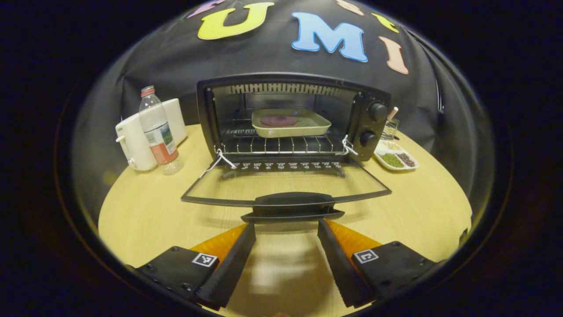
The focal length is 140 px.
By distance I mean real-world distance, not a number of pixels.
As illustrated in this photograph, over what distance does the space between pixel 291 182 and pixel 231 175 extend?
120 mm

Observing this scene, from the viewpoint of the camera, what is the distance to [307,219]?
0.139 meters

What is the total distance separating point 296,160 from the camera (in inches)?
10.89

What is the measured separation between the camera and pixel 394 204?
198 mm

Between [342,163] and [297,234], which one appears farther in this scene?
[342,163]

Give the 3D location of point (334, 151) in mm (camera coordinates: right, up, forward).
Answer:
(107, 22, 274)

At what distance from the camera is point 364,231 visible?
0.532 ft

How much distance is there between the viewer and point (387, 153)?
0.318 m

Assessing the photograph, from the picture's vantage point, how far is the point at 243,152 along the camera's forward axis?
0.893ft

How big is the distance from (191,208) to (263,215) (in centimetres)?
14.8

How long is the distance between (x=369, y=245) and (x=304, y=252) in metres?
0.100

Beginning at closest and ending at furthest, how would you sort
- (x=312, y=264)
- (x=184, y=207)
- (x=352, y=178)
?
(x=312, y=264) < (x=184, y=207) < (x=352, y=178)

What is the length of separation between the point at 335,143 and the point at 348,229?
0.720 ft

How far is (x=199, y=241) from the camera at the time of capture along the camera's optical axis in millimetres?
145

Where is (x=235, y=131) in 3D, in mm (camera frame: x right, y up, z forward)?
(-110, 79, 318)

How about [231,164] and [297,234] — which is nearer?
[297,234]

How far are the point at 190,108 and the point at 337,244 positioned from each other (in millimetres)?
664

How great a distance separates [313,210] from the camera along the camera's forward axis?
0.465ft

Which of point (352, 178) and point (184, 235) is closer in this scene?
point (184, 235)

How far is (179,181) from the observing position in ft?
0.812

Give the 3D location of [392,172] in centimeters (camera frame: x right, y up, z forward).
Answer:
(28.3, -3.3, 27.8)

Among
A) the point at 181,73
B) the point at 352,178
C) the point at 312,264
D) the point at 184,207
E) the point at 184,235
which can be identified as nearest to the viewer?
the point at 312,264

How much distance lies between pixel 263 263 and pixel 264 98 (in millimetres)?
493
